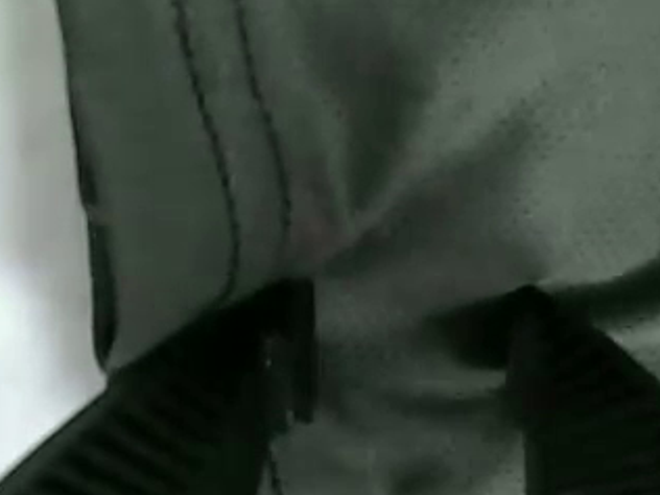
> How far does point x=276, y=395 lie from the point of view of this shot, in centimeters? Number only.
13.0
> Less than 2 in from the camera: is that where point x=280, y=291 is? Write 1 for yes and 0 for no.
0
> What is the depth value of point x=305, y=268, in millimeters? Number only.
138
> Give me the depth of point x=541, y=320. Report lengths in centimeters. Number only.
12.8
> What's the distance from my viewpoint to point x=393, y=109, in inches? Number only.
4.8
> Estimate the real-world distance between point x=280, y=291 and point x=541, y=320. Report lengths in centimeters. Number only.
3.7
